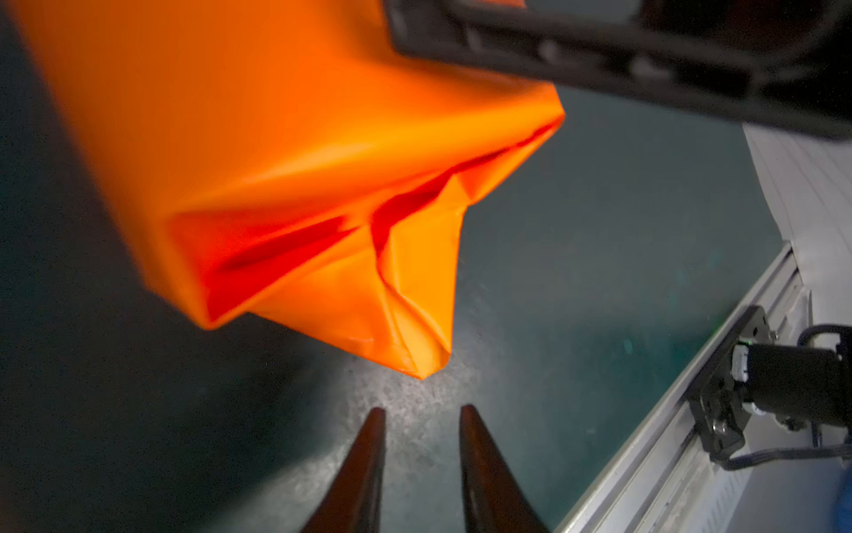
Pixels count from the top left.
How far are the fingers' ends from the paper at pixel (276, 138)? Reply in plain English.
I'd put it at 86 millimeters.
